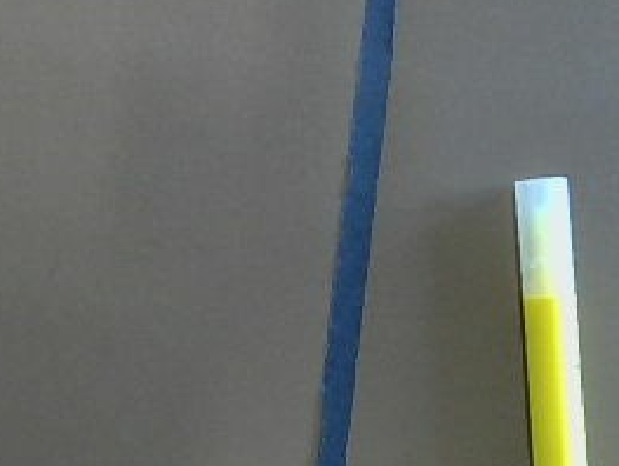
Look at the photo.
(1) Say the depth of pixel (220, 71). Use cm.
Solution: 34.1 cm
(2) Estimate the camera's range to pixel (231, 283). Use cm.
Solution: 33.9 cm
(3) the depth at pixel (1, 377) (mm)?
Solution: 339 mm
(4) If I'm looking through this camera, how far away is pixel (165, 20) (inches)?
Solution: 13.4 in
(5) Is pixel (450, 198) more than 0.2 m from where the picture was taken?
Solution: yes
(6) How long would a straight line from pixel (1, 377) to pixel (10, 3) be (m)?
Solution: 0.118 m
